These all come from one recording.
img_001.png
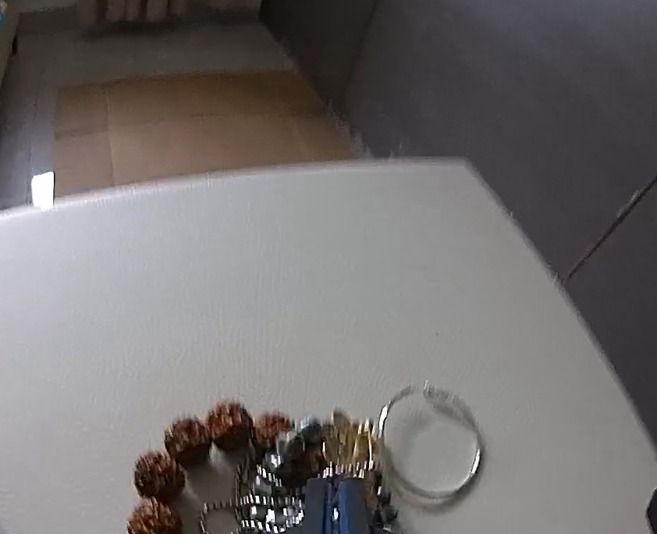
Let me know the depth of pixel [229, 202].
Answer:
The depth is 261 mm.
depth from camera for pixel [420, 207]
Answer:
299 mm from the camera.
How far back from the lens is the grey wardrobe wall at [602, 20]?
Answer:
It's 527 mm away.
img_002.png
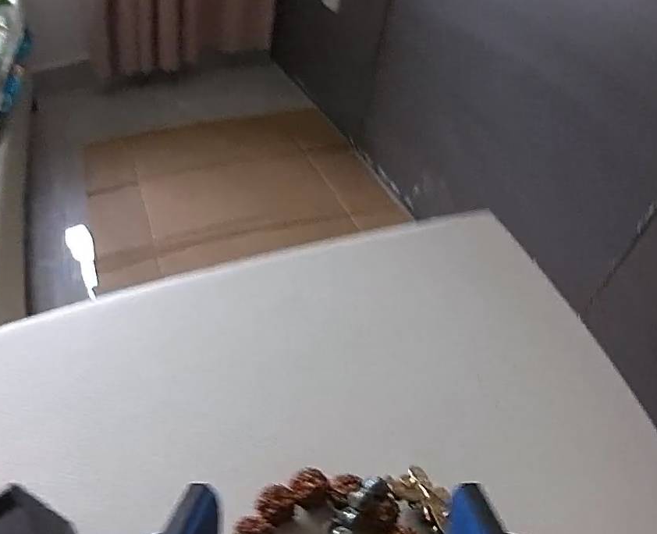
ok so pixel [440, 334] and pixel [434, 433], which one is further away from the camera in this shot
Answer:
I think pixel [440, 334].
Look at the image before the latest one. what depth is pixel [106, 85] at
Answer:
It's about 1106 mm away.
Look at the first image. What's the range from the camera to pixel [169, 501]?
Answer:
Around 148 mm.
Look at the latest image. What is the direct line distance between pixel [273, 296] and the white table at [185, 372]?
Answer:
I'd say 71 mm.
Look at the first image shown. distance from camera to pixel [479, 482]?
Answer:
188 mm or so.
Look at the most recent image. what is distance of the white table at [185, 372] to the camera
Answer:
240 mm or so.
